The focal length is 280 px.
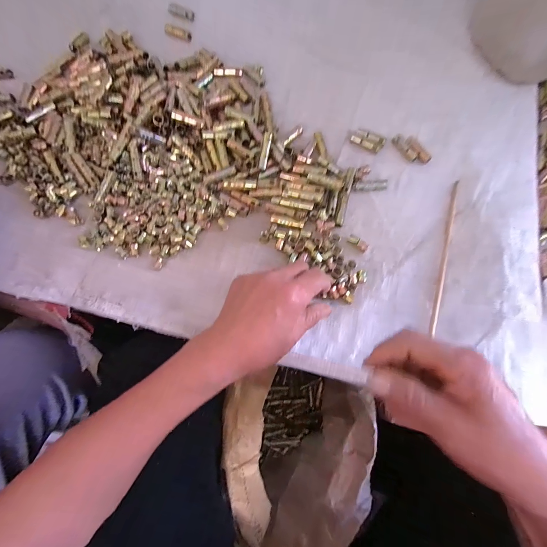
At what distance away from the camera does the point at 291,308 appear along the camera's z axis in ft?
0.786

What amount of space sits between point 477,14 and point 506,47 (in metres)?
0.064

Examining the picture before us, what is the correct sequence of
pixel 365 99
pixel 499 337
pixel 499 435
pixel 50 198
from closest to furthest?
pixel 499 435, pixel 499 337, pixel 50 198, pixel 365 99

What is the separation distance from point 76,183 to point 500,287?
0.501m

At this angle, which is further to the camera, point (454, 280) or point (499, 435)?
point (454, 280)

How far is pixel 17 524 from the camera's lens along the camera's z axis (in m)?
0.185

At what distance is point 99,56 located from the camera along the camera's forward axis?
39.2 cm

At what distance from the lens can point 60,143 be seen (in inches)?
13.53

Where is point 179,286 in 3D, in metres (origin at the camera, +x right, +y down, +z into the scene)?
(-0.107, 0.015, 0.316)

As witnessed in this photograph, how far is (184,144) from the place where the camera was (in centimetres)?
35.8

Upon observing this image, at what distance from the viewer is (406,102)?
1.268ft

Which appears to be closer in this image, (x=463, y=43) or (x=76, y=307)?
(x=76, y=307)

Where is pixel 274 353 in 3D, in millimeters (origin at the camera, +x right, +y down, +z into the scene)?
(1, 69, 238)

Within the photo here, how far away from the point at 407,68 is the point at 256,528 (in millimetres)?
647

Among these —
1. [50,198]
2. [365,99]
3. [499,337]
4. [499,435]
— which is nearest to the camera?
[499,435]

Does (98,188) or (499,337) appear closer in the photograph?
(499,337)

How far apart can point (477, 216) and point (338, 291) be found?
0.190m

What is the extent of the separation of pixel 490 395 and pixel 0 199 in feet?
1.731

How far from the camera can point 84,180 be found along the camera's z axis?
1.116 ft

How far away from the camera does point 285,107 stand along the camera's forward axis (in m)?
0.391

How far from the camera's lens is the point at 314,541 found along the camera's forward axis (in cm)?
36.6

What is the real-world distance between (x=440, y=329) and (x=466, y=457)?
142mm

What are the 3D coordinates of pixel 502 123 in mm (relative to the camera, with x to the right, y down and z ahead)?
(318, -208, 387)
